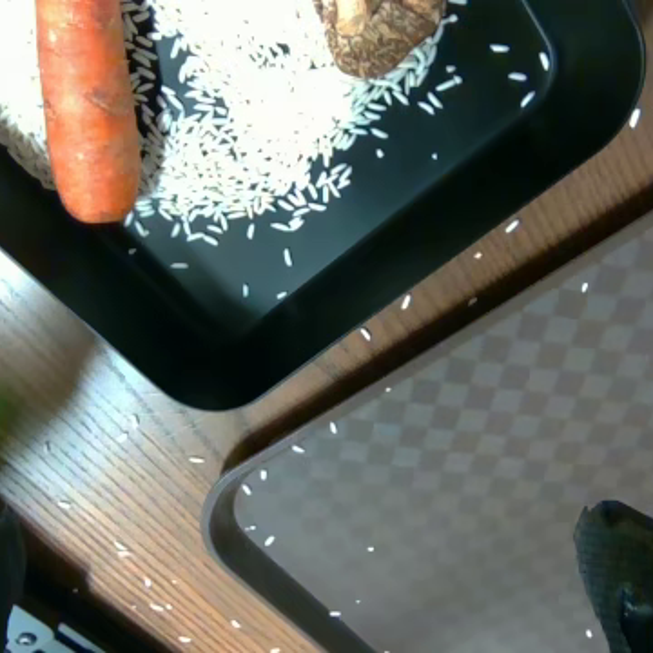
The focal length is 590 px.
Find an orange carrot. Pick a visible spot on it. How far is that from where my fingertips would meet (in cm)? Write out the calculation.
Where the fingertips would meet: pixel (295, 536), depth ≈ 9.5 cm
Orange carrot: pixel (89, 109), depth ≈ 17.8 cm
Ahead = object depth - fingertip depth = 17.8 - 9.5 = 8.3 cm
Right of the fingertips ≈ -6.3 cm
Down from the fingertips ≈ -10.0 cm
Distance = sqrt(ahead^2 + right^2 + down^2) = sqrt(8.3^2 + (-6.3)^2 + (-10.0)^2) = 14.4 cm
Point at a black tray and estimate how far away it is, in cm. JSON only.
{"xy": [214, 345], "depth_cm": 24.2}
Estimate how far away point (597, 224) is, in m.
0.228
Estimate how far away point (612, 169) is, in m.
0.218
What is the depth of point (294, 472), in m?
0.280
